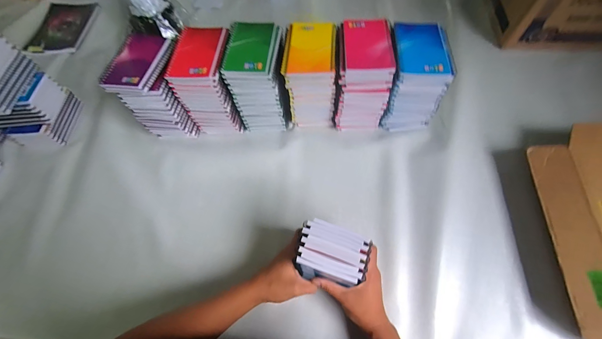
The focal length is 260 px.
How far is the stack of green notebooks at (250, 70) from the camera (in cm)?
55.0
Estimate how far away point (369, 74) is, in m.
0.48
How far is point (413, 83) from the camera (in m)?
0.47
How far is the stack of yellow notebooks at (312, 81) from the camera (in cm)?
54.0
